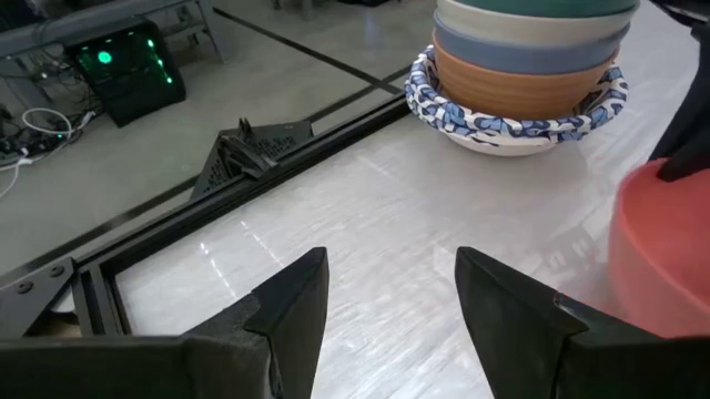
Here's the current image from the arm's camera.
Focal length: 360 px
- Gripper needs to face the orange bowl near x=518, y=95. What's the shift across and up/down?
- Roughly 10.5 centimeters right and 3.8 centimeters up.
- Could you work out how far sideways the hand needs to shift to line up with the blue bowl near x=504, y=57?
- Probably 9.0 centimeters right.
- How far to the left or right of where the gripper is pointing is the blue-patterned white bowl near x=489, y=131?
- Approximately 8.7 centimeters right.
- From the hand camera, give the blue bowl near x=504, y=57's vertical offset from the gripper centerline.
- 6.4 centimeters up.
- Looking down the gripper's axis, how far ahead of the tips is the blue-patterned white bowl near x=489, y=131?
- 17.1 centimeters forward.
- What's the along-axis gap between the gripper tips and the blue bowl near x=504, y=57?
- The blue bowl near x=504, y=57: 17.0 centimeters.
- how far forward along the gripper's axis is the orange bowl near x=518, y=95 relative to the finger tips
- Estimated 17.2 centimeters.
